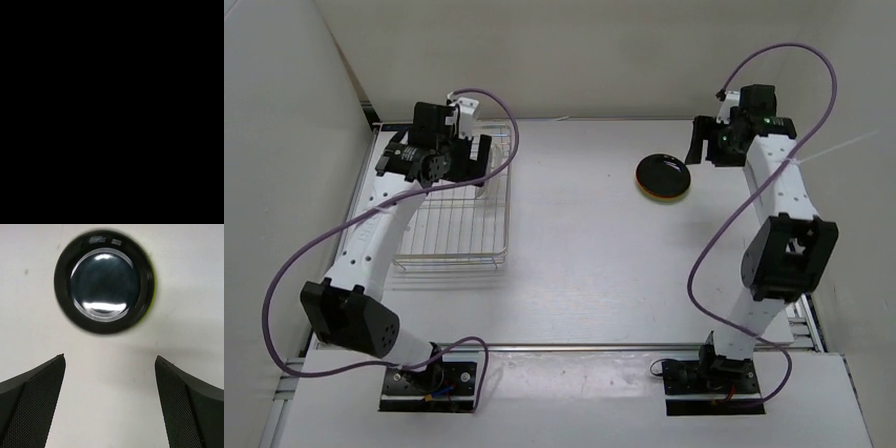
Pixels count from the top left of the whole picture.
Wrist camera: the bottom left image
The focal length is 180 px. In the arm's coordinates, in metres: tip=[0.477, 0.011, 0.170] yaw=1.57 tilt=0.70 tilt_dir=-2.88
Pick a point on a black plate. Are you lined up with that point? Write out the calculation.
Black plate: at (104, 281)
Spot straight below the gripper: (134, 328)
Offset right in the picture ≈ -0.045 m
Offset up in the picture ≈ 0.073 m
Picture right, in the arm's axes = (cos(yaw), sin(yaw)) = (cos(1.57), sin(1.57)) = (0.001, 1.000)
Picture up, in the arm's axes = (-sin(yaw), cos(yaw)) = (-1.000, 0.001)
Move = offset right × picture right + offset up × picture up = -0.045 × (0.001, 1.000) + 0.073 × (-1.000, 0.001) = (-0.073, -0.045) m
Target = tip + move = (0.477, 0.011) + (-0.073, -0.045) = (0.404, -0.034) m
Length of the move = √((-0.073)² + (-0.045)²) = 0.086 m
Lined up (within 0.02 m)? 0.086 ≥ 0.02, so no
